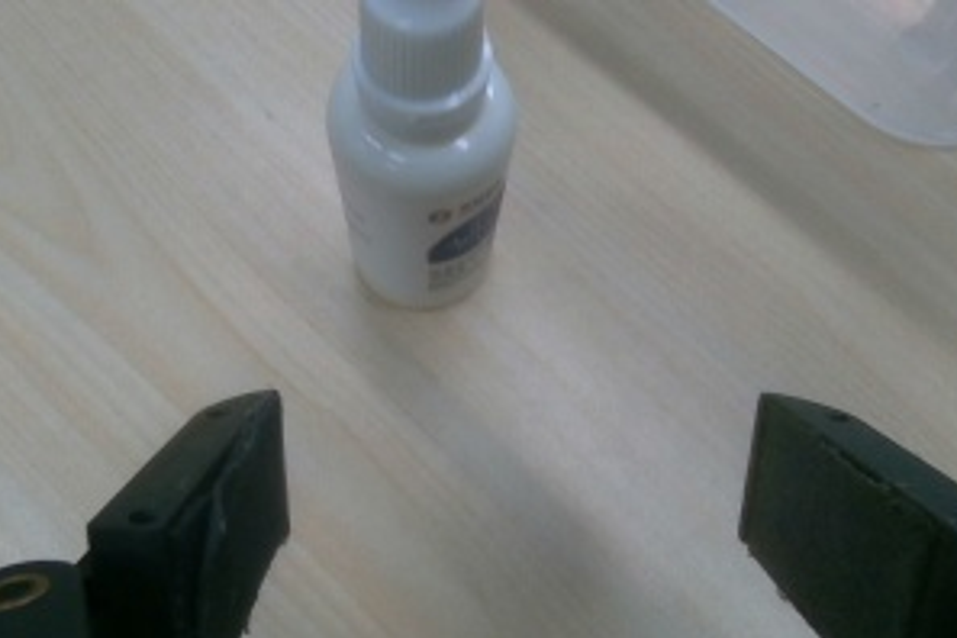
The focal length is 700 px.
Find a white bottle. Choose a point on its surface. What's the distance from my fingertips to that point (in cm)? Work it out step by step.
Where the fingertips would meet: pixel (505, 427), depth ≈ 11.2 cm
White bottle: pixel (420, 104), depth ≈ 9.7 cm
Forward = object depth - fingertip depth = 9.7 - 11.2 = -1.5 cm
Right of the fingertips ≈ -1.3 cm
Down from the fingertips ≈ -4.6 cm
Total distance = sqrt(forward^2 + right^2 + down^2) = sqrt((-1.5)^2 + (-1.3)^2 + (-4.6)^2) = 5.0 cm
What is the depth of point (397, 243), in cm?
12.4
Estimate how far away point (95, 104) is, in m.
0.164
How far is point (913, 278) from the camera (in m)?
0.161
